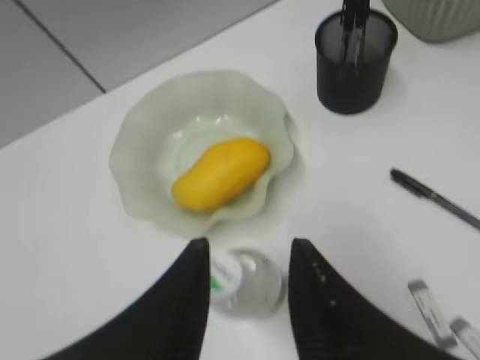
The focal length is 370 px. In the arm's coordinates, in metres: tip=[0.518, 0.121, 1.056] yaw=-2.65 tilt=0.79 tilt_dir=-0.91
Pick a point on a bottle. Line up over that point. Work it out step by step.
Bottle: at (247, 280)
Going straight down, the gripper lands at: (288, 307)
Offset right in the image ≈ -0.019 m
Offset up in the image ≈ 0.009 m
Image right, in the arm's axes = (cos(yaw), sin(yaw)) = (cos(-2.65), sin(-2.65)) = (-0.882, -0.472)
Image up, in the arm's axes = (-sin(yaw), cos(yaw)) = (0.472, -0.882)
Move = offset right · image right + offset up · image up = -0.019 · (-0.882, -0.472) + 0.009 · (0.472, -0.882) = (0.021, 0.001) m
Target = tip + move = (0.518, 0.121) + (0.021, 0.001) = (0.539, 0.122) m
Distance to move = √(0.021² + 0.001²) = 0.021 m
Lined up before the move (within 0.02 m)? 0.021 ≥ 0.02, so no
